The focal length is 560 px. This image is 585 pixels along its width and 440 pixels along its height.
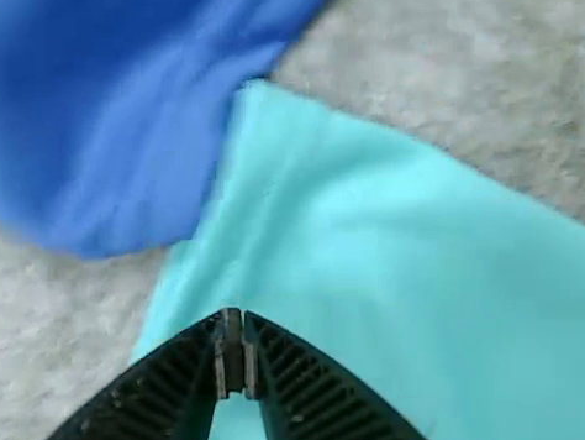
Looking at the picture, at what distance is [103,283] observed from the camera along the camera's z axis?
0.428 feet

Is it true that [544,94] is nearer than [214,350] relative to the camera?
No

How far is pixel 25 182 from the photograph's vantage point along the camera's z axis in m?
0.113

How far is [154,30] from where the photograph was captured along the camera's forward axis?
122 mm

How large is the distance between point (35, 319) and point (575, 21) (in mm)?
153

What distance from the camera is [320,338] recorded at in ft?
0.449

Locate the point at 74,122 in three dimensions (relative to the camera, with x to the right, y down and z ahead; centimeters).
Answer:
(-4.6, -2.1, 11.8)

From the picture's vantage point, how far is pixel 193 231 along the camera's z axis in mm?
130

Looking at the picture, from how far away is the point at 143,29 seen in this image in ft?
0.395

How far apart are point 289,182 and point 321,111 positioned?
0.018 m

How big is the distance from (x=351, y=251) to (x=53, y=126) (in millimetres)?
73

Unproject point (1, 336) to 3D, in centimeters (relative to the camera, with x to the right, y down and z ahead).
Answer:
(-6.9, 2.8, 13.0)

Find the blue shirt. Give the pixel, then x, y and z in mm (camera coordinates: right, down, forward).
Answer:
(45,78), at (-50, -28, 112)

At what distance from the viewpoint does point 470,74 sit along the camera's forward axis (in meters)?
0.145

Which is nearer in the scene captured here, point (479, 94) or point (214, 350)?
point (214, 350)

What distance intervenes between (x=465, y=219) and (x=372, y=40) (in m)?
0.049

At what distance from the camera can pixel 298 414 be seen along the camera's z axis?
0.307 feet
